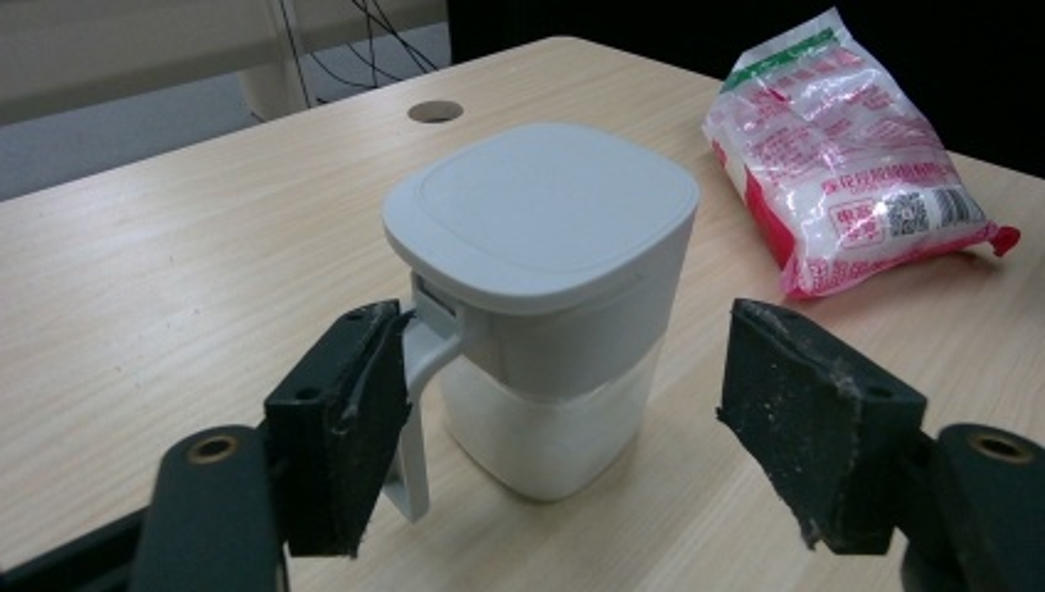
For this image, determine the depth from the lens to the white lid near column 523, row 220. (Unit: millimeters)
Approximately 151mm.
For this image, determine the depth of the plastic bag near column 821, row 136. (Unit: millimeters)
Approximately 302mm.
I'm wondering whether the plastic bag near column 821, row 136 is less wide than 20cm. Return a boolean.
True
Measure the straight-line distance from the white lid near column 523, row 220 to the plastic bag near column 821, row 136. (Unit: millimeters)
Around 237mm.
